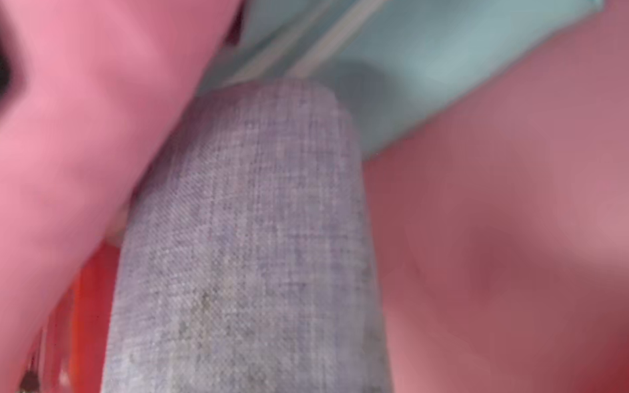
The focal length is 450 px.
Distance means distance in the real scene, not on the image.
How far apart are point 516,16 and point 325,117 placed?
59mm

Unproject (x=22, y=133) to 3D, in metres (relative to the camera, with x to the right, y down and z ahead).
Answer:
(-0.045, -0.009, 0.064)

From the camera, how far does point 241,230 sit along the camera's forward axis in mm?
87

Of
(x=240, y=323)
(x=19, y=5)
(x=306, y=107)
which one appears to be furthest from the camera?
(x=306, y=107)

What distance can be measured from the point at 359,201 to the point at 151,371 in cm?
5.5

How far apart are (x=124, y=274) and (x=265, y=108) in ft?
0.157

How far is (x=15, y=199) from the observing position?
7.1cm

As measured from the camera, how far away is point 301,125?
0.343 feet

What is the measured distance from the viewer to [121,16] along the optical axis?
6.1 centimetres

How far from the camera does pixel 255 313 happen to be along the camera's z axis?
78 millimetres

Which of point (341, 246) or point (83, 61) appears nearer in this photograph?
point (83, 61)

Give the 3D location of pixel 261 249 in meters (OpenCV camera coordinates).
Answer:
(-0.011, 0.010, 0.085)

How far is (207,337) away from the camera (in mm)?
77

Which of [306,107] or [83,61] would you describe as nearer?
[83,61]

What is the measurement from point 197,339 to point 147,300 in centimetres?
1.5

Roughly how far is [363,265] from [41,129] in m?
0.061

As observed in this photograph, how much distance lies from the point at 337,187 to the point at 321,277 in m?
0.021

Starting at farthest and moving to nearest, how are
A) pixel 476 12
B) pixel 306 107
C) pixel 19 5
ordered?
pixel 476 12 → pixel 306 107 → pixel 19 5

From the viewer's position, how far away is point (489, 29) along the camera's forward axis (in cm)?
13.3

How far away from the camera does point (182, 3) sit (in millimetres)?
66

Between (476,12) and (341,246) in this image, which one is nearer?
(341,246)

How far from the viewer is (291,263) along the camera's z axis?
0.084 meters

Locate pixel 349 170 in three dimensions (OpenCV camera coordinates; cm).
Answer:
(0.7, -0.5, 10.3)
